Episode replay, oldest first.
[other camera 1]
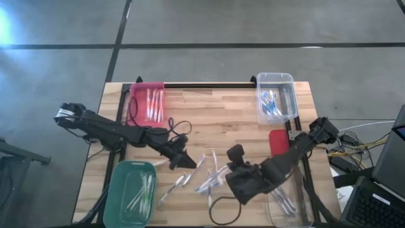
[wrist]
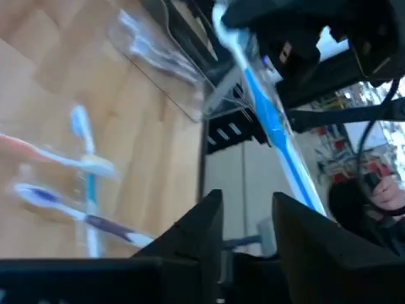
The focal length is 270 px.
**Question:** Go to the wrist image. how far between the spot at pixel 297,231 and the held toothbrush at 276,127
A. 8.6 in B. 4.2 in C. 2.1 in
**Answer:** B.

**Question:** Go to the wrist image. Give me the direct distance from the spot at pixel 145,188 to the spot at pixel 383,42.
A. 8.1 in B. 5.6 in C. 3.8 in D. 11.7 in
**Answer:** D.

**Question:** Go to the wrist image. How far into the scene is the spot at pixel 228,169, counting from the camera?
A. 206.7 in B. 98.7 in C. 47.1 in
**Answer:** B.

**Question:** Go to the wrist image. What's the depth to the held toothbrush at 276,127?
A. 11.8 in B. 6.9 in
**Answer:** B.

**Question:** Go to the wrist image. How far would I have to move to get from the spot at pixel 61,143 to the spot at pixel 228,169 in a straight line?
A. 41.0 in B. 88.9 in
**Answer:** B.

